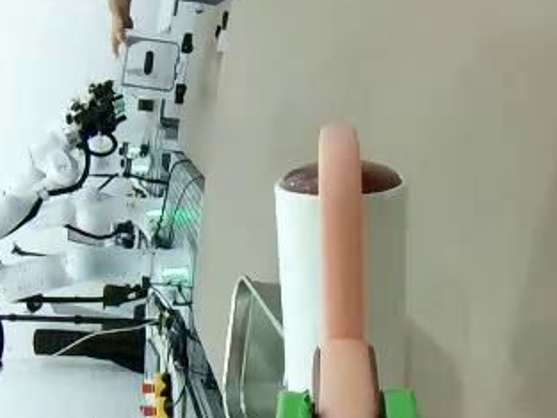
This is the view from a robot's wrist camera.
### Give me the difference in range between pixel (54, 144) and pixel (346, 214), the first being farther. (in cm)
Roughly 174.0 cm.

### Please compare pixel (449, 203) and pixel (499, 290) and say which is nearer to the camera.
Pixel (499, 290).

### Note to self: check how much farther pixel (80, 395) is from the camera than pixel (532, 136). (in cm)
Roughly 452.0 cm.

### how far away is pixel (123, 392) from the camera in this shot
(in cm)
Roughly 492.7 cm.

